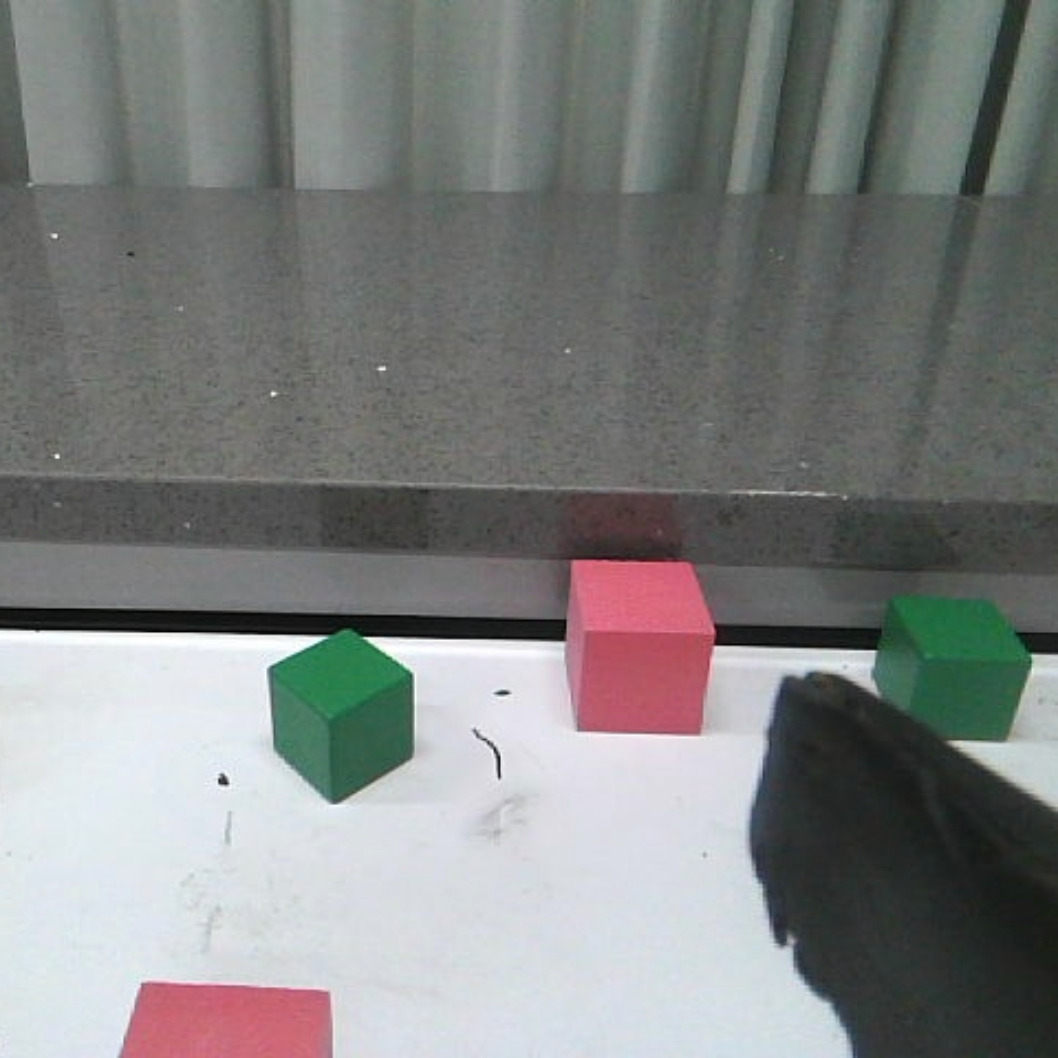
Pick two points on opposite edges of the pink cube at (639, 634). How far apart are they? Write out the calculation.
Real size: about 8.1 cm
Opposite edges: (637, 730), (642, 563)
Apparent size = sqrt((642 - 637)^2 + (730 - 563)^2) = 167 px
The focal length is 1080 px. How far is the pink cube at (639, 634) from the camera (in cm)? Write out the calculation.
Distance from the camera = focal length * real size / apparent size = 1080 * 8.1 / 167 = 52.4 cm
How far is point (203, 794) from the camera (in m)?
0.487
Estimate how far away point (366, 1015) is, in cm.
39.1
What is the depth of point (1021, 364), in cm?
67.5
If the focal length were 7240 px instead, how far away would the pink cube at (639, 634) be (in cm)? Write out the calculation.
Distance from the camera = focal length * real size / apparent size = 7240 * 8.1 / 167 = 351.2 cm
